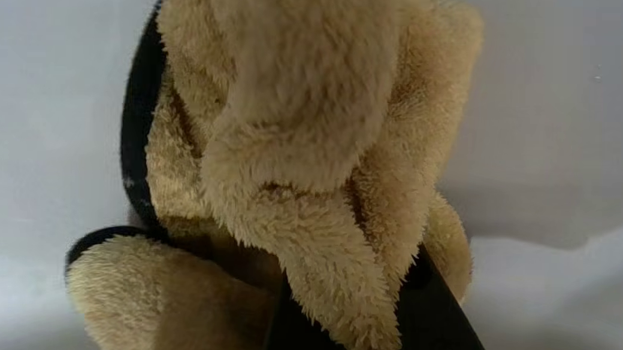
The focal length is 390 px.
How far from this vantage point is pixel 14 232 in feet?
0.498

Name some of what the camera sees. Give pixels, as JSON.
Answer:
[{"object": "towel", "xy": [302, 149]}]

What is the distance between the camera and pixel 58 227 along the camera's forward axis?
0.150 metres

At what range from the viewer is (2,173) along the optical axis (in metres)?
0.143

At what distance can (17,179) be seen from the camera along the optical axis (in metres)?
0.144

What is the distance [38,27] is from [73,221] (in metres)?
0.069

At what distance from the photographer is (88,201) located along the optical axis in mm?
144

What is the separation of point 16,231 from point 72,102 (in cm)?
6.1

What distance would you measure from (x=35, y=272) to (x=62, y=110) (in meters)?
0.071

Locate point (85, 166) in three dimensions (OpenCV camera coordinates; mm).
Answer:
(-82, -3, 141)

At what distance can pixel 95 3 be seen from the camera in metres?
0.124

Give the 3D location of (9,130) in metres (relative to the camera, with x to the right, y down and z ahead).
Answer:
(-0.108, -0.016, 0.138)

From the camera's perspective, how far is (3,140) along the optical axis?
0.456 ft

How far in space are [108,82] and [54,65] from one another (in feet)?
0.059

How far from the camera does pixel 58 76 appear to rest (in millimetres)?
132
